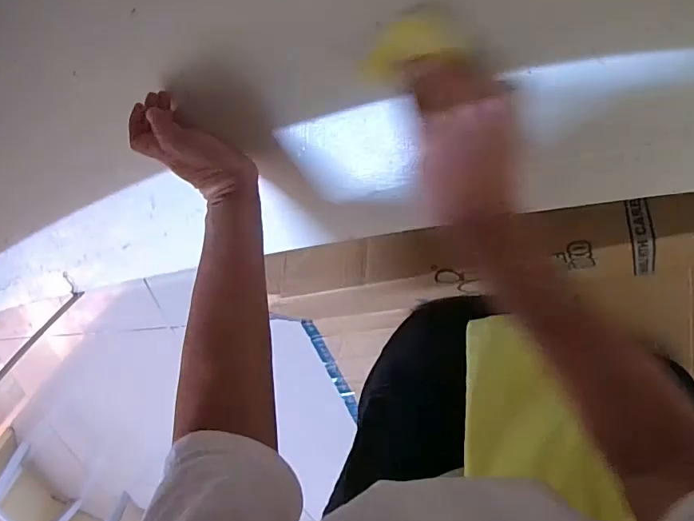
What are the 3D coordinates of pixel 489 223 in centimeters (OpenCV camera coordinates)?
(10.7, -2.8, 35.9)

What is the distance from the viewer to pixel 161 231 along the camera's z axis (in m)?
0.565

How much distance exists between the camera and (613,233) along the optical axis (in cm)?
38.1

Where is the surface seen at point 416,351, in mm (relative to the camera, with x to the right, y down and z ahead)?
(74, 98, 522)

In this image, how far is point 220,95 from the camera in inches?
17.68

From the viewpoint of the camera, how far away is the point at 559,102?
31.8cm

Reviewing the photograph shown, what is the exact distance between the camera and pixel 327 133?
410 mm

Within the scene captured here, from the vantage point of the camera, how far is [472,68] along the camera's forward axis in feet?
1.052

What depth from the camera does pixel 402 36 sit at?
0.335 meters

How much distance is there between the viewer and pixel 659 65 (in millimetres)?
280

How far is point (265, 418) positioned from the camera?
0.367m
